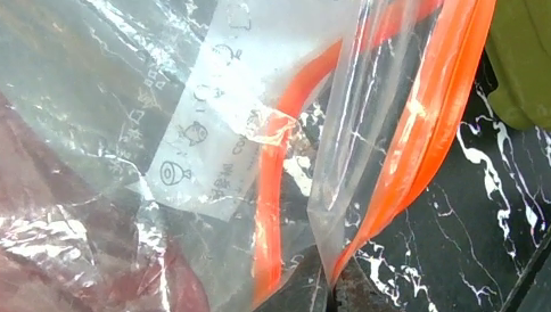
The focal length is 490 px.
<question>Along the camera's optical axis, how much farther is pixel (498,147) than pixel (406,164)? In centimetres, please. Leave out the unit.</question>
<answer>27.3</answer>
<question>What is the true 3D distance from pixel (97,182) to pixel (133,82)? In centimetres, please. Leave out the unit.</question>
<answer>4.8</answer>
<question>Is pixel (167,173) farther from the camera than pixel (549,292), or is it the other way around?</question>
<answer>pixel (549,292)</answer>
